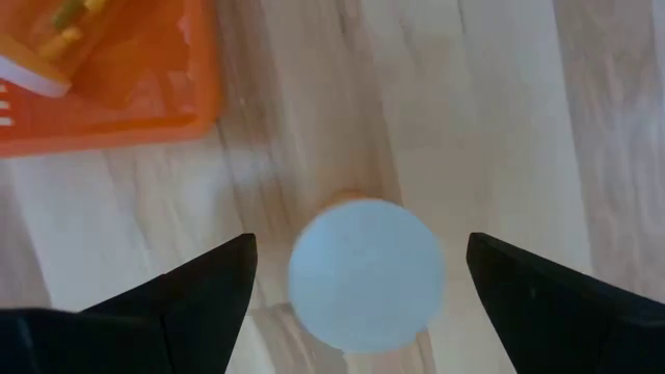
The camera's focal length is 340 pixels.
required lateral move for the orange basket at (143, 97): left
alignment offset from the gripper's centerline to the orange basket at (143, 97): left 97 mm / up 43 mm
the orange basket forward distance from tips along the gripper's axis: 59 mm
